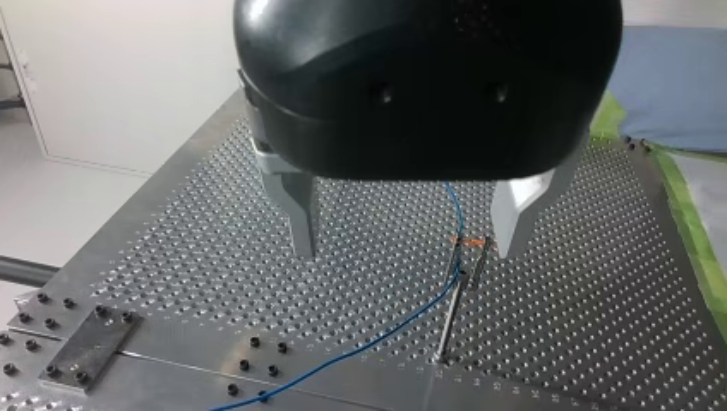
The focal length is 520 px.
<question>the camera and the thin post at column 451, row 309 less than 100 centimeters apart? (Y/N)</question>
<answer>Y</answer>
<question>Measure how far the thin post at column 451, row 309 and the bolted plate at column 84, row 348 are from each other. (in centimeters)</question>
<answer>37.1 centimeters</answer>
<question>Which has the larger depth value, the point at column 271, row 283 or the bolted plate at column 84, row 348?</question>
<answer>The point at column 271, row 283 lies farther out.</answer>
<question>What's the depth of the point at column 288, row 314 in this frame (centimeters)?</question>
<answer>Maybe 59.2 centimeters.</answer>
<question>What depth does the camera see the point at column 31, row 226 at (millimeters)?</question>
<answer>I'd say 1710 millimeters.</answer>
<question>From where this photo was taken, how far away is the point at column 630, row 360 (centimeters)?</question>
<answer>Somewhere near 58.5 centimeters.</answer>
